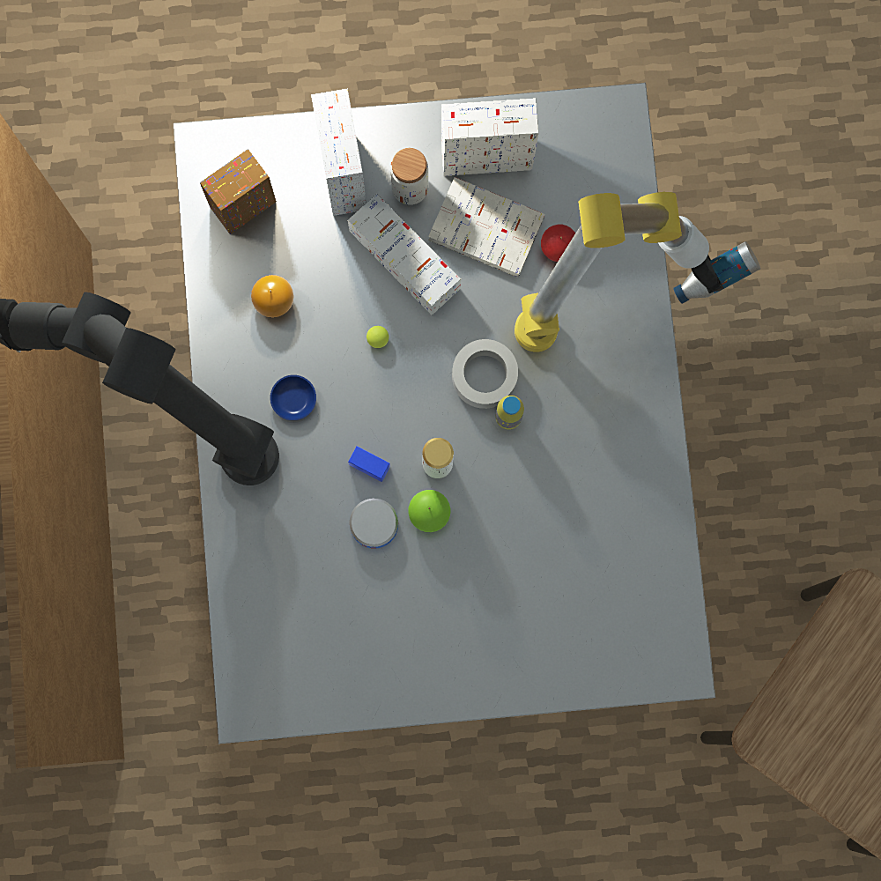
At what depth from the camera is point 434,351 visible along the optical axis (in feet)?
10.935

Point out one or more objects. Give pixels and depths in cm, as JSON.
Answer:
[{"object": "box", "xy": [489, 136], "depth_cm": 317.7}, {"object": "jar", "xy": [409, 176], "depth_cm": 323.4}]

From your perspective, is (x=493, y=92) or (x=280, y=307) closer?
(x=280, y=307)

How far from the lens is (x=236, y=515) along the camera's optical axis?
3285 millimetres

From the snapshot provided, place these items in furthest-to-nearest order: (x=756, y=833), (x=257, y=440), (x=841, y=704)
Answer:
(x=756, y=833), (x=841, y=704), (x=257, y=440)

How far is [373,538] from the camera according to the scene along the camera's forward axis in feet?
10.648

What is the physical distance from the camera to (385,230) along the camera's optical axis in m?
3.290

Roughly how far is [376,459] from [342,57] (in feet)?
4.408

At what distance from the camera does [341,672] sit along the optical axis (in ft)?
10.644

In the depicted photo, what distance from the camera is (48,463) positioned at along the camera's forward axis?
11.295ft

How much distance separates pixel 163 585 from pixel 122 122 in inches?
41.40

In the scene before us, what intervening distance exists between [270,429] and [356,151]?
49.2cm

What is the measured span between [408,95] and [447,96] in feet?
0.288

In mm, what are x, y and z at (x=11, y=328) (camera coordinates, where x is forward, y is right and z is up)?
(2894, -664, 174)

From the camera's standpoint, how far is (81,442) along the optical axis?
150.46 inches

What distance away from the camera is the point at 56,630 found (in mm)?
3384

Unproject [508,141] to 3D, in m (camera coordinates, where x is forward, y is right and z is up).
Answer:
(3.209, 0.117, 0.514)
